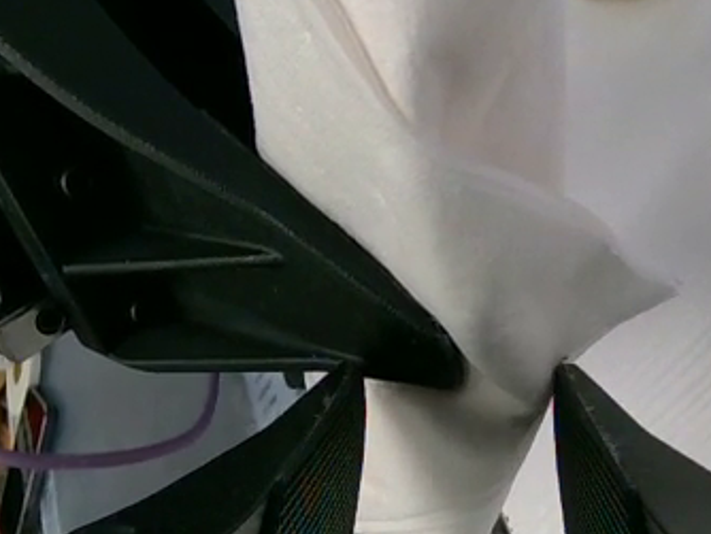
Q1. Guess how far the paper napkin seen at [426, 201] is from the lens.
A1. 10.7 centimetres

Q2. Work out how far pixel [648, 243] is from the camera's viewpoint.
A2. 28.4 centimetres

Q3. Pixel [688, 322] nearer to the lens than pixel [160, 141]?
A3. No

